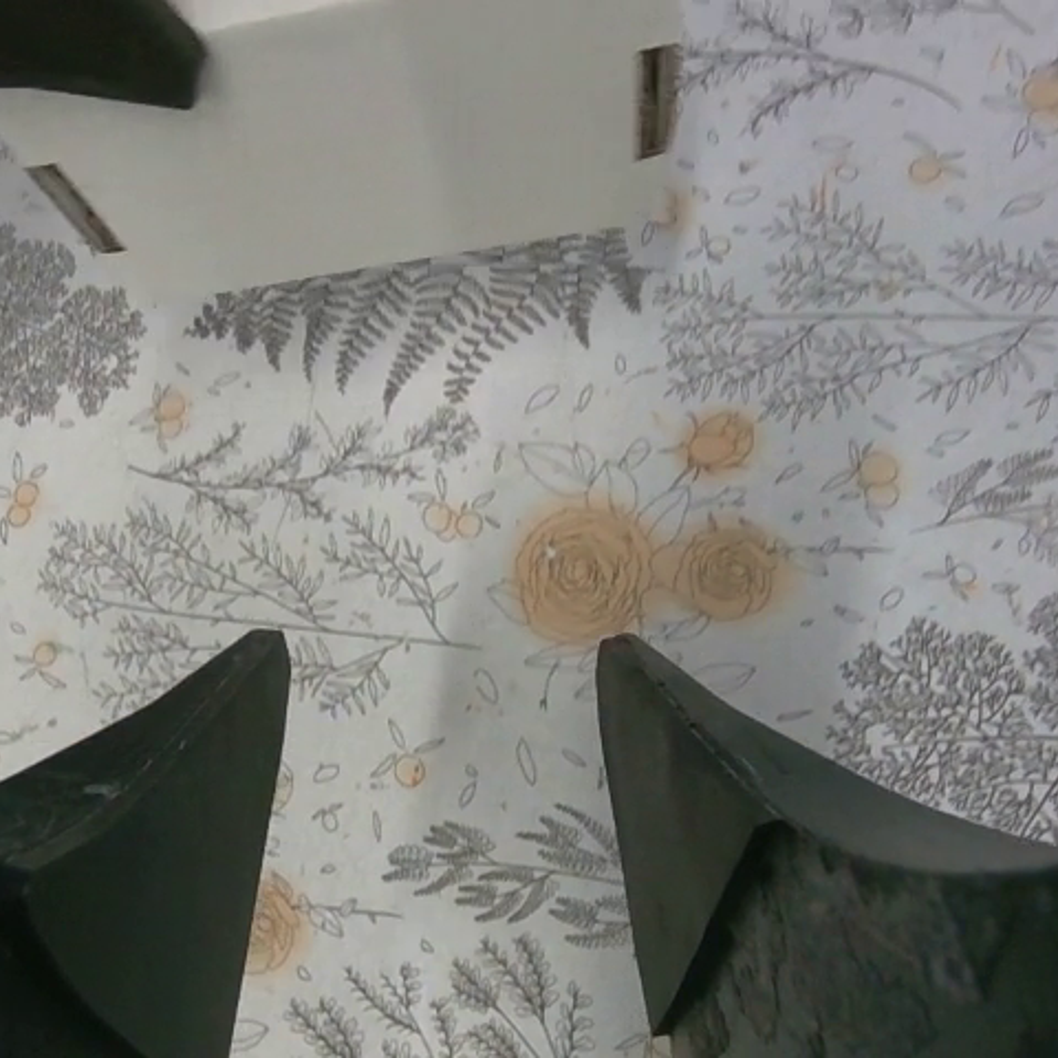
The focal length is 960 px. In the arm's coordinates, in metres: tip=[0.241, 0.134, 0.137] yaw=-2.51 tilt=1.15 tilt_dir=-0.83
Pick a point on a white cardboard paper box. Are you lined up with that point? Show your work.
White cardboard paper box: at (406, 131)
Where the gripper would land, going straight down: (554, 720)
Gap right in the image ~ -0.008 m
Gap up in the image ~ 0.104 m
Image right, in the arm's axes = (cos(yaw), sin(yaw)) = (cos(-2.51), sin(-2.51)) = (-0.807, -0.590)
Image up, in the arm's axes = (-sin(yaw), cos(yaw)) = (0.590, -0.807)
Move = gap right * image right + gap up * image up = -0.008 * (-0.807, -0.590) + 0.104 * (0.590, -0.807) = (0.068, -0.079) m
Goal = tip + move = (0.241, 0.134) + (0.068, -0.079) = (0.309, 0.055) m
Length of the move = sqrt(0.068**2 + (-0.079)**2) = 0.104 m
Lined up (within 0.02 m)? 0.104 >= 0.02, so no
